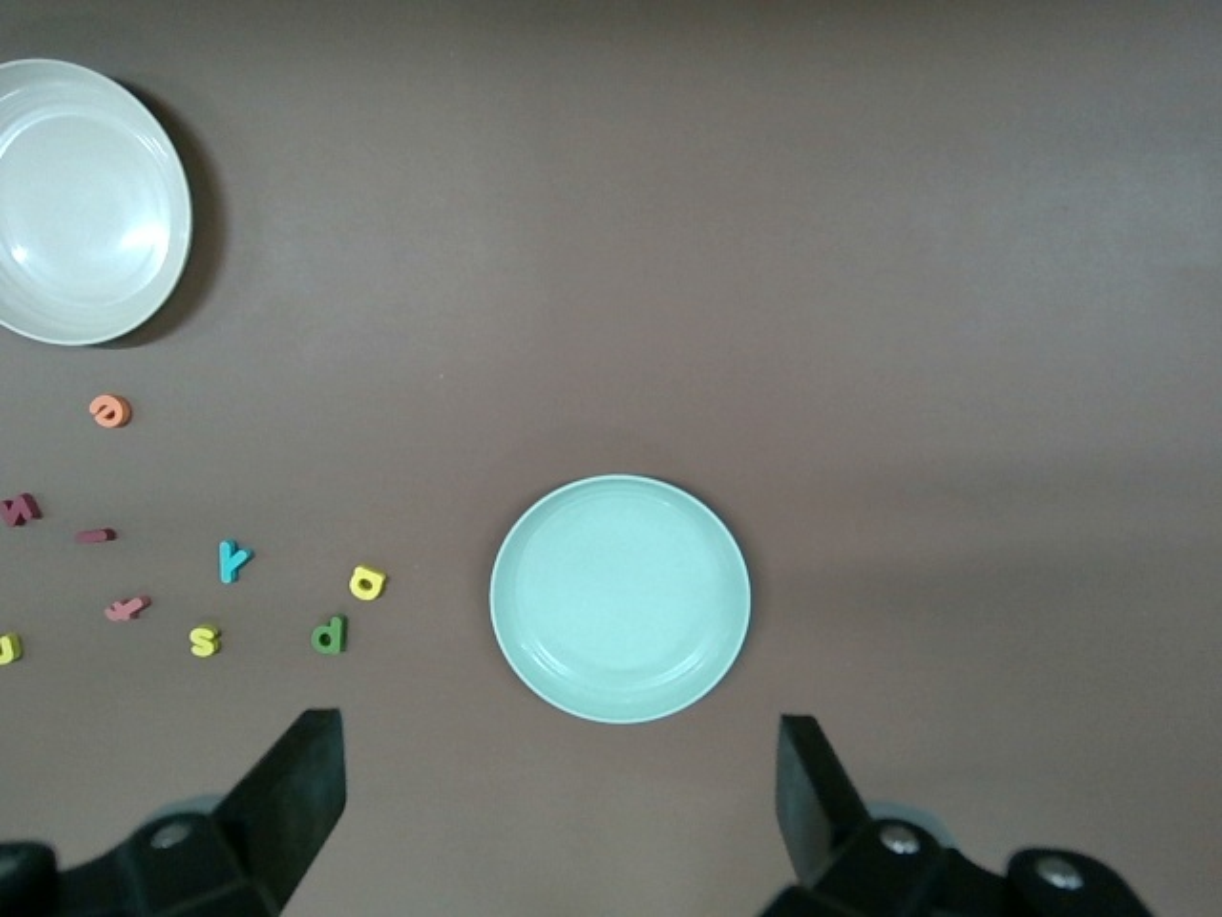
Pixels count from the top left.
**Question:** Looking at the plate at (621, 587), how wide is it? Report lengths in inches. Answer in JSON.
**Answer:** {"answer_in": 7.8}

**Question:** How far is the plate at (621, 587) from me, looking through this camera? Report lengths in inches. Answer in JSON.
**Answer:** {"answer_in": 22.9}

